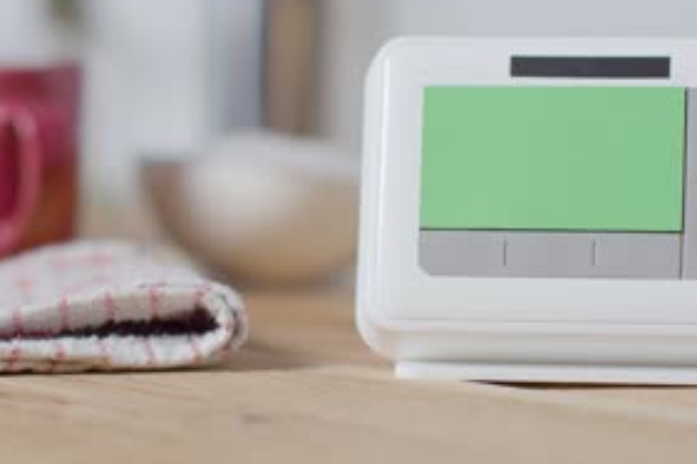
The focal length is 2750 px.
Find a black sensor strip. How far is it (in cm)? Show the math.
Position in the image: (591, 68)
Opposite edges: (512, 65), (668, 68)
Size in the image = sqrt((668 - 512)**2 + (68 - 65)**2) = 156 px
Actual size ~ 4.9 cm
Depth = focal length * actual size / size in the image = 2750 * 4.9 / 156 = 86.4 cm
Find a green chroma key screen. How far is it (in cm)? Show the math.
Position in the image: (554, 160)
Opposite edges: (422, 160), (683, 157)
Size in the image = sqrt((683 - 422)**2 + (160 - 157)**2) = 261 px
Actual size ~ 8.1 cm
Depth = focal length * actual size / size in the image = 2750 * 8.1 / 261 = 85.3 cm
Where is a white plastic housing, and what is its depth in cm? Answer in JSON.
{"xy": [596, 306], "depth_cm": 83.7}
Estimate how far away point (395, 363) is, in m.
0.871
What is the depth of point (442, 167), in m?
0.857
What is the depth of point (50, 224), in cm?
114.0
